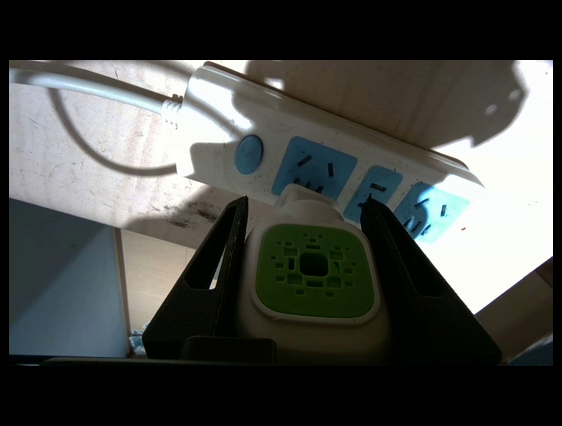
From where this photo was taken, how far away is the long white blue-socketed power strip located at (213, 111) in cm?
roughly 13.7 centimeters

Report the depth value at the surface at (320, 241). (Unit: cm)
roughly 9.3 centimeters

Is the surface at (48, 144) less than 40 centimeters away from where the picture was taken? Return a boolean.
true

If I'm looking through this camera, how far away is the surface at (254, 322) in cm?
roughly 7.7 centimeters

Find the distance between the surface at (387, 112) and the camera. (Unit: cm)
roughly 14.8 centimeters

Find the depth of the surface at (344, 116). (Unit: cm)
roughly 15.2 centimeters

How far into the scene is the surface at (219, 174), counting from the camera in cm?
roughly 15.4 centimeters

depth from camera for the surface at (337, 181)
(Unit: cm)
roughly 15.3 centimeters

